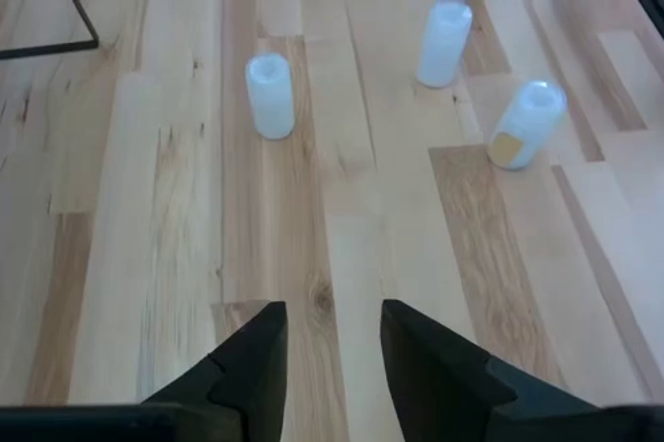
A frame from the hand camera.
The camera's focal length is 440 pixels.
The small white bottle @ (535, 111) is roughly thirty-four millimetres across.
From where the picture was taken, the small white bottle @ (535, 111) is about two hundred eighty-five millimetres away.
